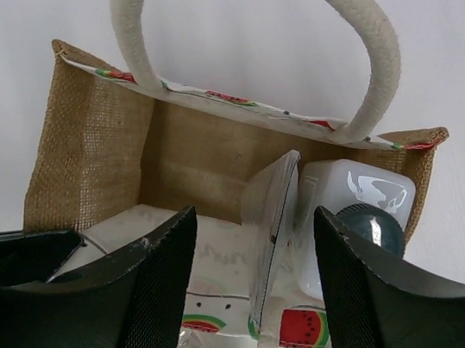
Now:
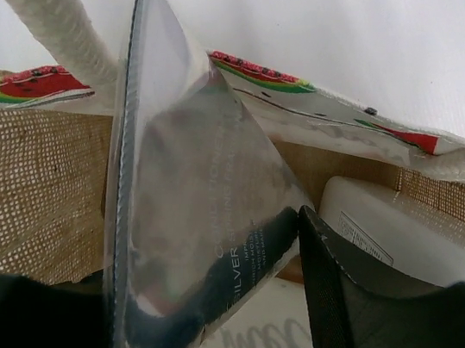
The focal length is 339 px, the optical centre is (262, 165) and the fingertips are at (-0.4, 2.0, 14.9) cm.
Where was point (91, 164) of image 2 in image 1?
[138, 129]
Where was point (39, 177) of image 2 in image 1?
[110, 124]
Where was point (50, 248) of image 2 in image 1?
[110, 171]
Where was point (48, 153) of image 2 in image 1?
[116, 112]
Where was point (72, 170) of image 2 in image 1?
[127, 126]
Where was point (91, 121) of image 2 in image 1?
[141, 103]
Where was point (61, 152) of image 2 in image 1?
[123, 113]
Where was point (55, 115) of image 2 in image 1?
[123, 90]
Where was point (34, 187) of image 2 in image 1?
[108, 129]
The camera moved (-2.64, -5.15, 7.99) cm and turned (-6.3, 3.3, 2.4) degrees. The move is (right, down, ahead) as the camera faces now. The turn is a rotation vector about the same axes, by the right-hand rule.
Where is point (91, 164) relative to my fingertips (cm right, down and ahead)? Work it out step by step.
Same point in image 1: (138, 129)
Lens distortion: small
With the camera's turn undone = (138, 129) rotated by (6.3, -3.3, -2.4) degrees = (111, 95)
Disparity in y = 95 - 164 = -69 px
Pixels from centre = 95 - 165 = -70 px
Depth = (focal length * move down - pixels from centre * move ahead) / disparity = (339 * (-5.15) - (-70) * 7.99) / (-69) = (-1745.85 - (-559.3)) / (-69) = -1186.55 / (-69) = 17.2 cm
Right of the camera = (x - centre x) * depth / focal length = (91 - 262) * 17.2 / 339 = -8.7 cm
Down from the camera = (y - centre y) * depth / focal length = (164 - 165) * 17.2 / 339 = -0.1 cm
Offset = (right, down, depth) - fingertips = (-8.7, -0.1, 17.2) - (-0.4, 2.0, 14.9) = (-8.3, -2.1, 2.3) cm
Between the fingers? no
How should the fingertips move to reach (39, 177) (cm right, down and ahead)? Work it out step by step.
Same point in image 1: (110, 124)
Lens distortion: small
With the camera's turn undone = (110, 124) rotated by (6.3, -3.3, -2.4) degrees = (80, 91)
Disparity in y = 91 - 177 = -86 px
Pixels from centre = 91 - 165 = -74 px
Depth = (focal length * move down - pixels from centre * move ahead) / disparity = (339 * (-5.15) - (-74) * 7.99) / (-86) = (-1745.85 - (-591.26)) / (-86) = -1154.59 / (-86) = 13.4 cm
Right of the camera = (x - centre x) * depth / focal length = (39 - 262) * 13.4 / 339 = -8.8 cm
Down from the camera = (y - centre y) * depth / focal length = (177 - 165) * 13.4 / 339 = 0.5 cm
Offset = (right, down, depth) - fingertips = (-8.8, 0.5, 13.4) - (-0.4, 2.0, 14.9) = (-8.4, -1.5, -1.5) cm
Between the fingers? no
